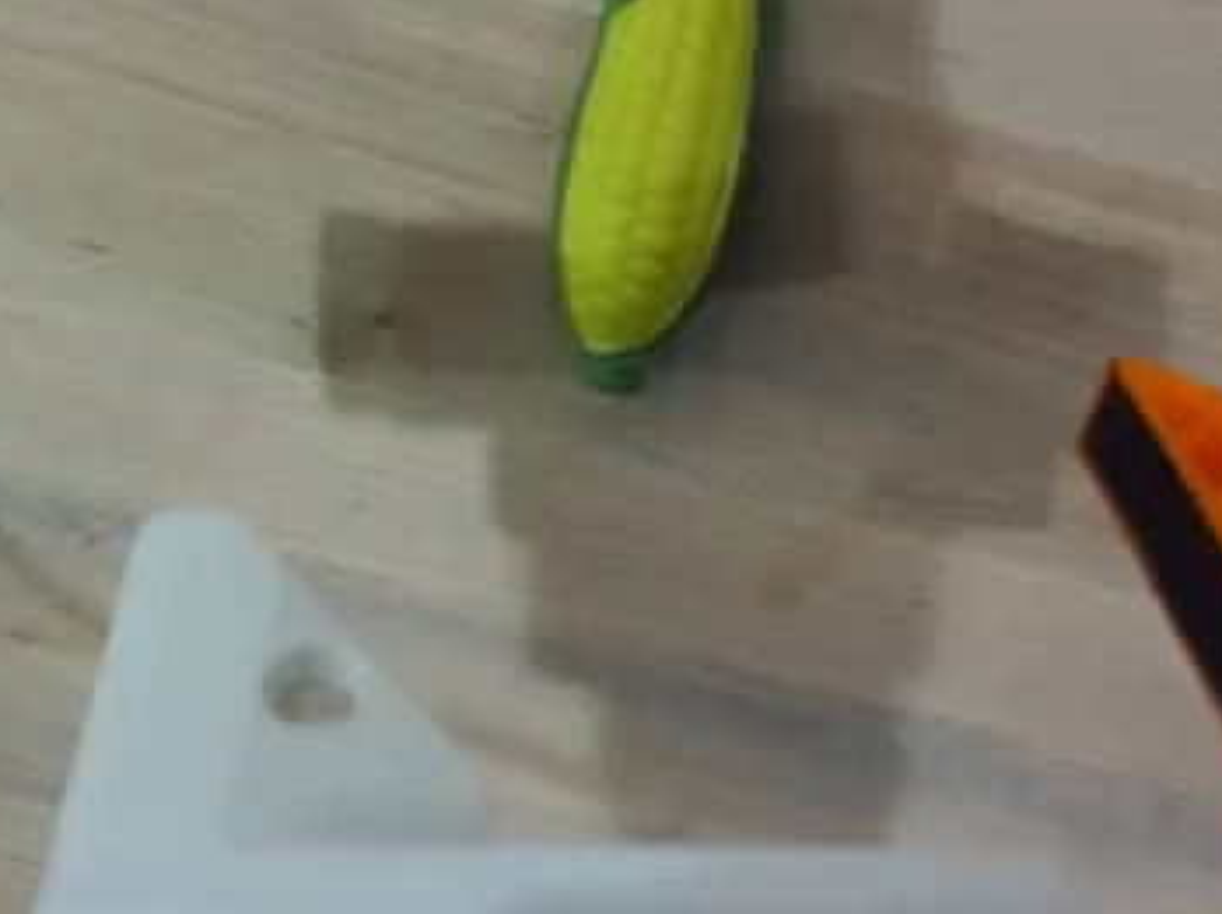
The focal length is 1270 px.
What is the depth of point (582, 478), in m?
0.292
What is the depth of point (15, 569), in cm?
30.4
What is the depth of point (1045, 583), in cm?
29.3
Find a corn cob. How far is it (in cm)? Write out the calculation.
Pixel: (660, 134)
Endpoints: (568, 133), (742, 174)
Apparent size = √((742 - 568)² + (174 - 133)²) = 179 px
True size ≈ 3.4 cm
Depth = focal length · true size / apparent size = 1270 · 3.4 / 179 = 24.1 cm
